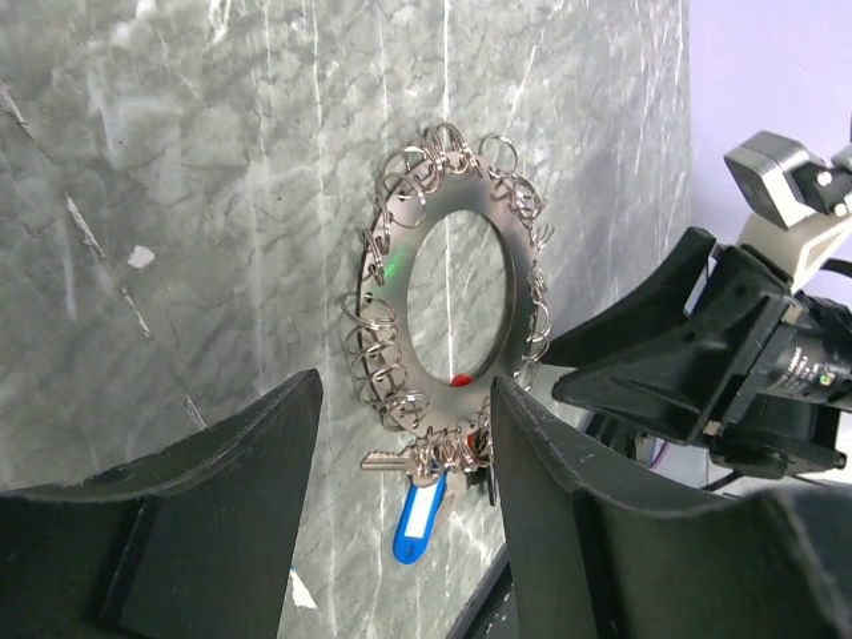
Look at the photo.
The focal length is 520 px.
Range to the blue tag at (418, 514)?

250 mm

Range to the silver key at (384, 462)?

230 mm

Find the real distance, not the image one, between the blue tag at (418, 514) and the silver key at (384, 462).

40 mm

longest dimension the blue tag at (418, 514)

38 mm

